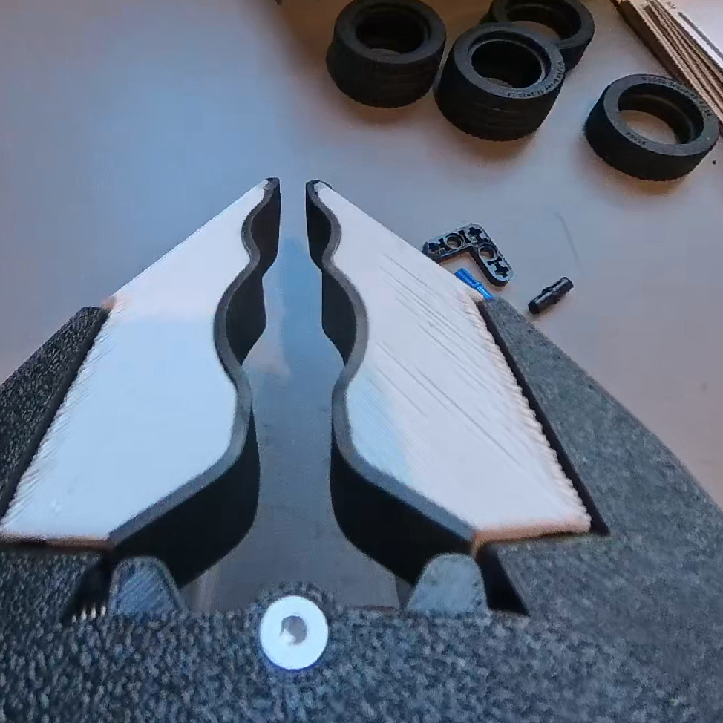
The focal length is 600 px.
Q: Less than 4 cm from the camera: is that where the spot at pixel (682, 574) is? True or false?
A: false
Q: Let me know the depth of the spot at pixel (401, 98). [centimetres] Roughly is fine.
A: 22 cm
Q: Let me know the depth of the spot at pixel (3, 212). [centimetres] Roughly is fine.
A: 19 cm
Q: Tell me if the spot at pixel (226, 194) is farther away than the spot at pixel (104, 355). True or false?
A: true
Q: Distance between the spot at pixel (678, 96) and the spot at pixel (350, 171) please
[centimetres] Roughly is fine.
A: 13 cm
